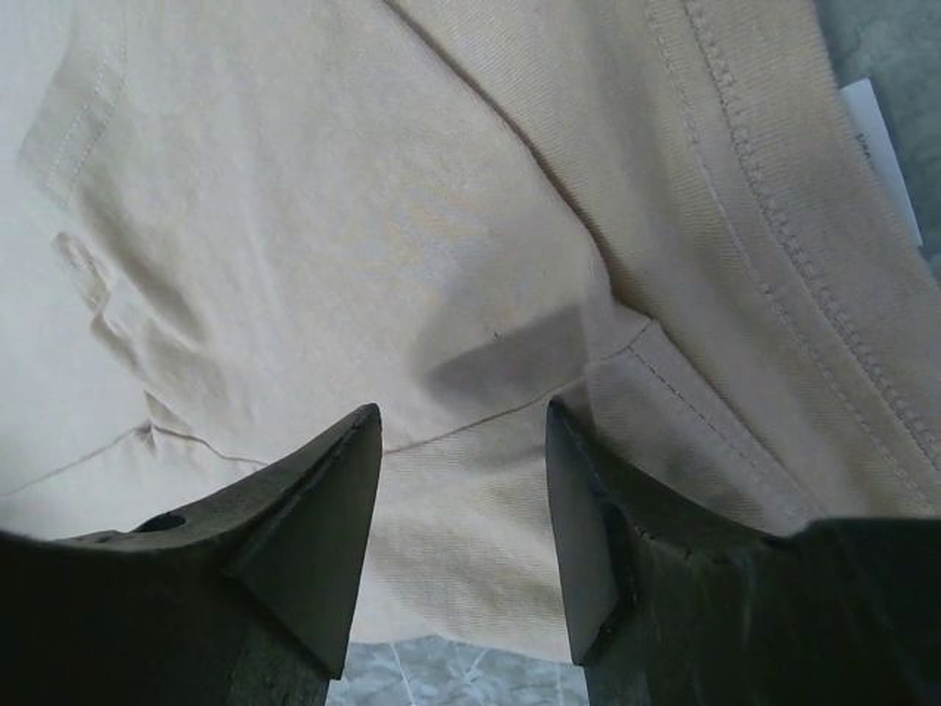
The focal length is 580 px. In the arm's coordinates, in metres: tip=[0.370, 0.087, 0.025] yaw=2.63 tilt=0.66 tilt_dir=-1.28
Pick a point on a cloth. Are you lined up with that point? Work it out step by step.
Cloth: at (456, 214)
Where the gripper would land if it went straight down: (486, 399)
Error right in the picture ≈ -0.008 m
Error up in the picture ≈ 0.049 m
Picture right, in the arm's axes = (cos(yaw), sin(yaw)) = (cos(2.63), sin(2.63)) = (-0.872, 0.490)
Picture up, in the arm's axes = (-sin(yaw), cos(yaw)) = (-0.490, -0.872)
Move = error right × picture right + error up × picture up = -0.008 × (-0.872, 0.490) + 0.049 × (-0.490, -0.872) = (-0.017, -0.047) m
Target = tip + move = (0.370, 0.087) + (-0.017, -0.047) = (0.353, 0.040) m
Length of the move = √((-0.017)² + (-0.047)²) = 0.050 m
Lined up (within 0.02 m)? 0.050 ≥ 0.02, so no
